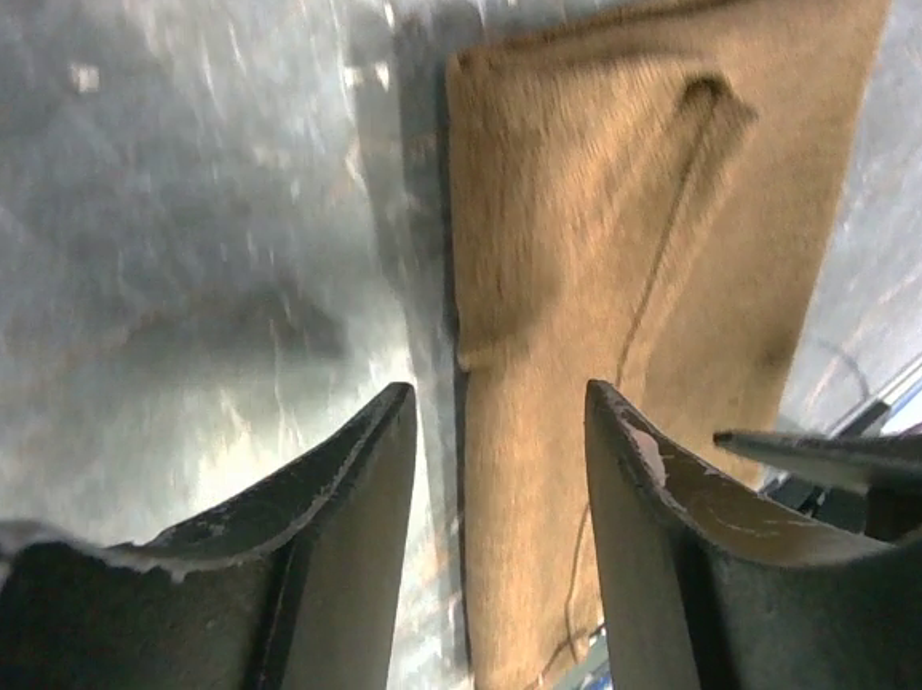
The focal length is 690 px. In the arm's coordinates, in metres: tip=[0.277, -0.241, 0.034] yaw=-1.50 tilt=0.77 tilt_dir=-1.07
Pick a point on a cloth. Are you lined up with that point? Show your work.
Cloth: pixel (652, 123)
Going straight down, the gripper lands at: (431, 345)
Gap right in the picture ≈ 0.051 m
Gap up in the picture ≈ 0.047 m
Picture right, in the arm's axes = (cos(yaw), sin(yaw)) = (cos(-1.50), sin(-1.50)) = (0.071, -0.997)
Picture up, in the arm's axes = (-sin(yaw), cos(yaw)) = (0.997, 0.071)
Move = gap right · picture right + gap up · picture up = 0.051 · (0.071, -0.997) + 0.047 · (0.997, 0.071) = (0.050, -0.048) m
Goal = tip + move = (0.277, -0.241) + (0.050, -0.048) = (0.327, -0.289) m
Length of the move = √(0.050² + (-0.048)²) = 0.069 m
Lined up (within 0.02 m)? 0.069 ≥ 0.02, so no
